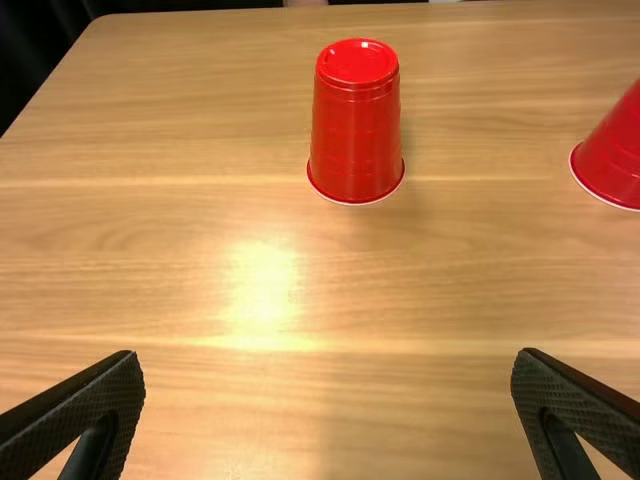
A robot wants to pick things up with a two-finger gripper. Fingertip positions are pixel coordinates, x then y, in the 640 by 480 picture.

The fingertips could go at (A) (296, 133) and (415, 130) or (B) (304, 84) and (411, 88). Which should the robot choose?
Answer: B

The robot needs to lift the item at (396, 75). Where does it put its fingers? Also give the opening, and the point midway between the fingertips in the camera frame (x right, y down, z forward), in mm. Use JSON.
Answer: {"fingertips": [[301, 103], [412, 103]], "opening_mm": 88, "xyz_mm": [26, -108, 311]}

